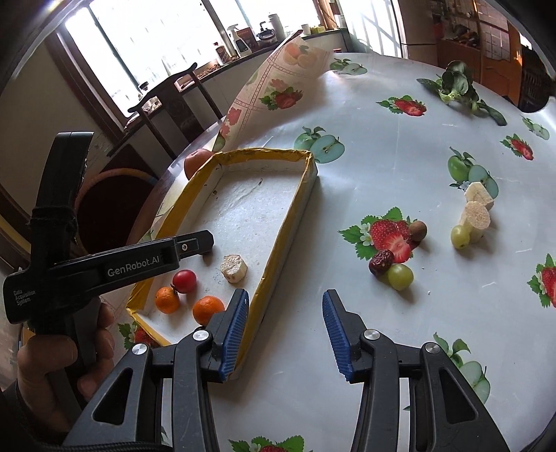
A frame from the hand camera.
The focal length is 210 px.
Operator: What width must the gripper clear to close on the banana slice, in meters? Leave out the unit.
Robot: 0.03
Operator: Need depth of the brown longan from the camera. In meters, please. Leave out the unit.
Robot: 0.19
Operator: From the camera's point of view, which is nearer: the chair or the red tomato?
Robot: red tomato
Operator: What's the distance between the red date located at [381, 261] and the yellow-rimmed white tray located at [285, 223], in meters? Leave out the unit.
Robot: 0.10
